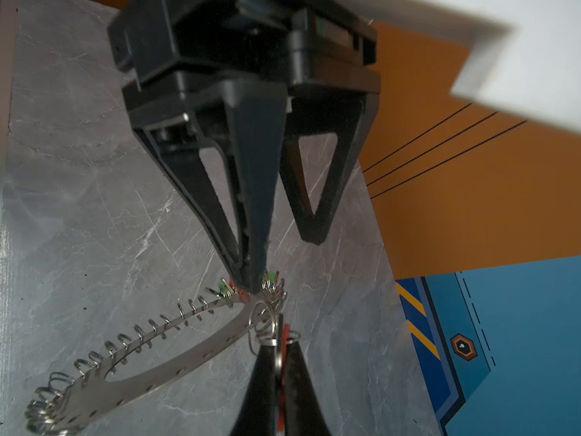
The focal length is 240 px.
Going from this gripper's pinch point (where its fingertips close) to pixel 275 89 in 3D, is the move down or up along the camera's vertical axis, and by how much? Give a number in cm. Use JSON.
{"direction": "up", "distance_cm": 8.1}

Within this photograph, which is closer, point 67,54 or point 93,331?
point 93,331

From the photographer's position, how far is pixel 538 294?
0.419 m

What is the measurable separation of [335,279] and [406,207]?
0.775ft

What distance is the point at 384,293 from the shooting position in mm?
600

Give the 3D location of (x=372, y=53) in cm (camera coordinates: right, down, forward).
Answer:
(4.0, -7.5, 11.9)

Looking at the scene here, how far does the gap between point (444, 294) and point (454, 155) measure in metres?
0.268

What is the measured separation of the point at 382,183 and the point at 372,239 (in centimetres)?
13.8

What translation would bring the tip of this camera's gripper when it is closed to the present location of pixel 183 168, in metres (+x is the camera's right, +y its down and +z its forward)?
(-0.039, -0.067, 0.004)

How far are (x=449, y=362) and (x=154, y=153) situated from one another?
664 millimetres

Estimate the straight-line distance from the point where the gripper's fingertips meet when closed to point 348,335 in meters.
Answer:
0.470

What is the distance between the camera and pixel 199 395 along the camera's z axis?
35.5 centimetres

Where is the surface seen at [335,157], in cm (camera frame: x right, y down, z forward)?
(2.3, -3.0, 12.9)

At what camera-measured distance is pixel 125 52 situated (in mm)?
77

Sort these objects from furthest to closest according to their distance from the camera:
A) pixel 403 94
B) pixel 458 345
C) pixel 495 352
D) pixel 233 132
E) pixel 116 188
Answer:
pixel 403 94, pixel 458 345, pixel 495 352, pixel 116 188, pixel 233 132

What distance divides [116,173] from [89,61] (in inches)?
8.01

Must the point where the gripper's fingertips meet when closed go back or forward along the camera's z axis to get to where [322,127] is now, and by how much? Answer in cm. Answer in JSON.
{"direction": "forward", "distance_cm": 3.3}

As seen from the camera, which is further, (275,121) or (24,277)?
(24,277)

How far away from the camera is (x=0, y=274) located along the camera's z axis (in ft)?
0.936

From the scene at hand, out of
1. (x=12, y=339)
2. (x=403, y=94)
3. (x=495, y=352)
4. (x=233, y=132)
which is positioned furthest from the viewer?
(x=403, y=94)

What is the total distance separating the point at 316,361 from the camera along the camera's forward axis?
1.517 feet

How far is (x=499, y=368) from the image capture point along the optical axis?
47.1 centimetres

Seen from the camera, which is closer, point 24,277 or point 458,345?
point 24,277

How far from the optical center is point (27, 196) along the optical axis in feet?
1.037

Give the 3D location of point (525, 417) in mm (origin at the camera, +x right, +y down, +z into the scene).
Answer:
(397, 315, 447)

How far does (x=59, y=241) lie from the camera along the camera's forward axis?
321mm

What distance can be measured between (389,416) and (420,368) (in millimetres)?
137
